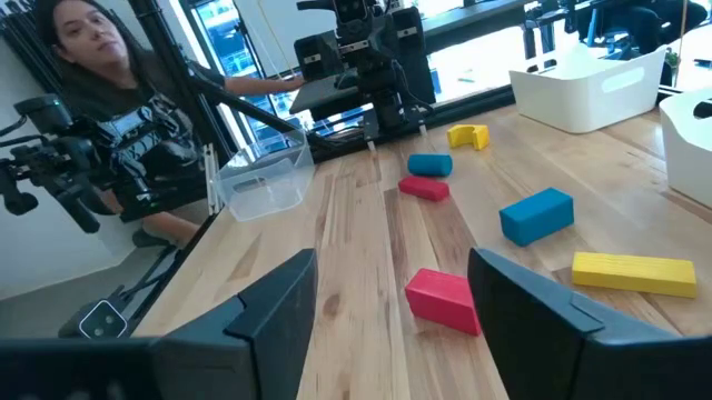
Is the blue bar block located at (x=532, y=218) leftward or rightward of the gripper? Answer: Right!
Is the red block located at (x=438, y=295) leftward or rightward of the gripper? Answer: Right!
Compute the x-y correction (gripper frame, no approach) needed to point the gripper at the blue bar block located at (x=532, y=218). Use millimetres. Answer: The gripper should go 144 mm to the right and 75 mm down.
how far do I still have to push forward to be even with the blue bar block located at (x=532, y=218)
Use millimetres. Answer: Still 209 mm.
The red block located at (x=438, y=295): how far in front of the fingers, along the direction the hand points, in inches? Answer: The red block located at (x=438, y=295): 5.6 in.
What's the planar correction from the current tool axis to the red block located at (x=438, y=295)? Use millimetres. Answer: Aligning the claw with the red block located at (x=438, y=295) in the gripper frame takes 48 mm to the right and 111 mm down.
